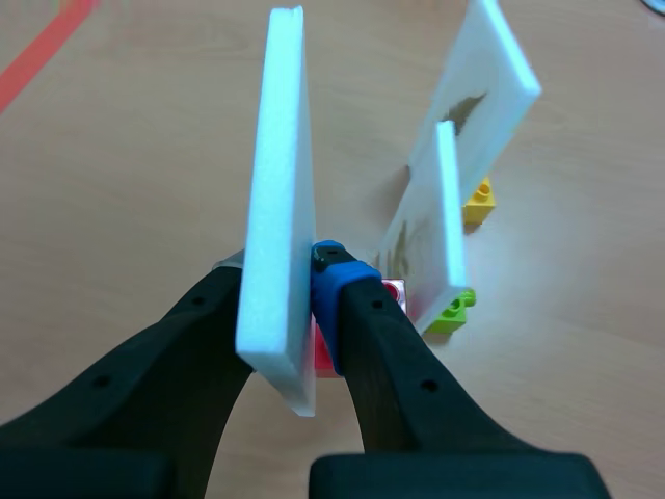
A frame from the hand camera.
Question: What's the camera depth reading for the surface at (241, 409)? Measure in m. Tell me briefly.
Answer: It's 0.196 m away.

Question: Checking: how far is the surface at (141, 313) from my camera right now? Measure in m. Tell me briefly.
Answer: It's roughly 0.210 m from the lens.

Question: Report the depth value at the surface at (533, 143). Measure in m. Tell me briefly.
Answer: Maybe 0.292 m.

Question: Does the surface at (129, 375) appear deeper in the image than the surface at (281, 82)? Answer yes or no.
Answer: No

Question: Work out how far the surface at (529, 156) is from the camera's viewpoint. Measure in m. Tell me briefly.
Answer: 0.286 m or so.

